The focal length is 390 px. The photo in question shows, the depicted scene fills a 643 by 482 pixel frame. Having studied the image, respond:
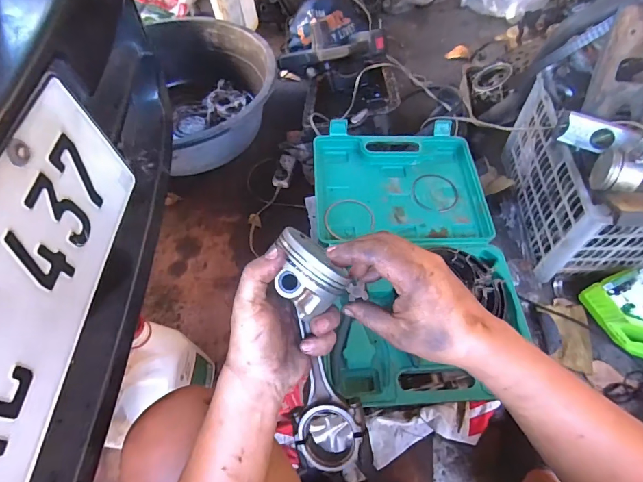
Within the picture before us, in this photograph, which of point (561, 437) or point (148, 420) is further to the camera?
point (148, 420)

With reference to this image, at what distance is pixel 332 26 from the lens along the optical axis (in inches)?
48.70

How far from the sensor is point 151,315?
90.4 centimetres

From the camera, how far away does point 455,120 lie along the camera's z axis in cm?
98.5

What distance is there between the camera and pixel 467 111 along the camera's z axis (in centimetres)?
101.7

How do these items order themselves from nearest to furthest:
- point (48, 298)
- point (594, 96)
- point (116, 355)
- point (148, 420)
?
point (48, 298)
point (148, 420)
point (116, 355)
point (594, 96)

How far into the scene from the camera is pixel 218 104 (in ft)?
3.905

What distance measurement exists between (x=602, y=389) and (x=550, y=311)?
0.175 metres

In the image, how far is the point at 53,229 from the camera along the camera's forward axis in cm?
32.7

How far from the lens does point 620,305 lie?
2.481 feet

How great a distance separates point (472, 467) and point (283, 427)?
1.165 ft

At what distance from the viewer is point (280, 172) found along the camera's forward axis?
1.057 meters

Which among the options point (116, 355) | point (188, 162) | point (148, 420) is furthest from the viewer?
point (188, 162)

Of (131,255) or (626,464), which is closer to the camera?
(626,464)

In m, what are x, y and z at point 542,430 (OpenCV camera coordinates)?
(0.164, 0.140, 0.280)

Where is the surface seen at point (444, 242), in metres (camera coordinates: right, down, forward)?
(0.189, 0.003, 0.583)

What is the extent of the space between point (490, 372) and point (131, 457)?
318mm

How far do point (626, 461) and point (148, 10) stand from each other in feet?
6.258

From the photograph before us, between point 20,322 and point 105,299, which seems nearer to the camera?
point 20,322

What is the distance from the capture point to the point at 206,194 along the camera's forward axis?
1.091 meters

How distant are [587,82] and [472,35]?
0.793m

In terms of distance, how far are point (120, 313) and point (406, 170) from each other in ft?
1.555

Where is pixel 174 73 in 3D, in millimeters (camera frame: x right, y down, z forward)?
(-526, -602, 1418)
